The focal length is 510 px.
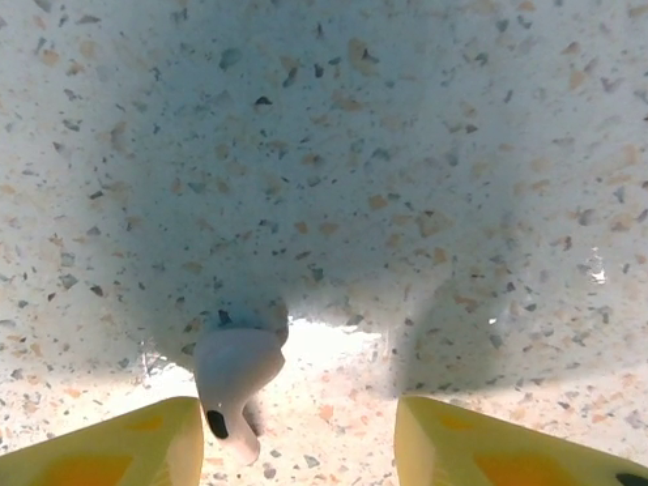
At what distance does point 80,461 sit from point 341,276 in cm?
5.0

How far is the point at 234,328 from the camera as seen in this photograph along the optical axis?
0.302 feet

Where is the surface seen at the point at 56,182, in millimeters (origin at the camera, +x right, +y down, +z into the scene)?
(-46, -10, 84)

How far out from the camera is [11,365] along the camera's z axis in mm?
100

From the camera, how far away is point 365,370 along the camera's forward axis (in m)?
0.099

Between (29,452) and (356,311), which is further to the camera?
(356,311)

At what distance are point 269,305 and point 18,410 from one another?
61 mm

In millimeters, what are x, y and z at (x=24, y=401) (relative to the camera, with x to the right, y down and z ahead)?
(-63, 33, 104)

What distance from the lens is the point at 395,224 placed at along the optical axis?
87 mm

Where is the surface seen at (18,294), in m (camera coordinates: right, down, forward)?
(-0.058, 0.010, 0.093)

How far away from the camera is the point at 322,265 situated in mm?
90

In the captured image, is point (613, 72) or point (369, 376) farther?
point (369, 376)

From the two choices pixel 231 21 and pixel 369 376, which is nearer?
pixel 231 21

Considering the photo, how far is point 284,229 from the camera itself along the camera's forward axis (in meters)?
0.088

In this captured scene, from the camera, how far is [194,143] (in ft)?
0.268

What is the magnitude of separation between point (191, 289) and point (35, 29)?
0.049 metres

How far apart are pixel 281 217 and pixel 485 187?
0.034 m

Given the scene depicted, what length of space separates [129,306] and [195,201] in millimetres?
25

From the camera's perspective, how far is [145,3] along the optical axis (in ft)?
0.241

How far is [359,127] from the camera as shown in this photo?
0.081 m
